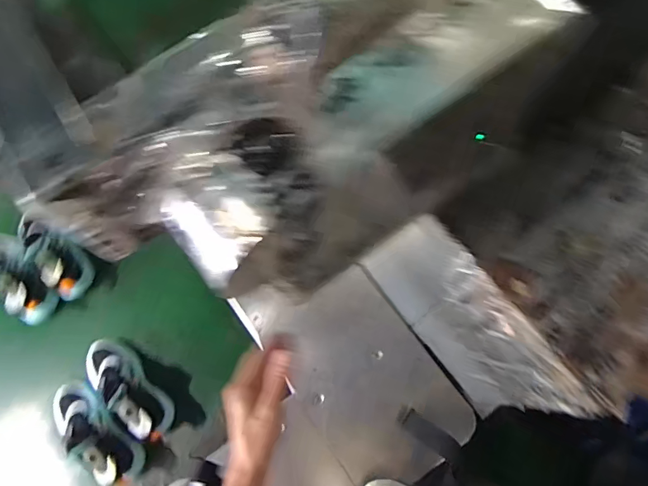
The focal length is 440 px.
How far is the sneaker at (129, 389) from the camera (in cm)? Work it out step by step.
Opposite edges: (93, 342), (163, 434)
True span parallel to the image plane ~ 20.1 cm
Apparent span = sqrt((163 - 93)**2 + (434 - 342)**2) = 116 px
Depth = focal length * true span / apparent span = 440 * 20.1 / 116 = 76.2 cm
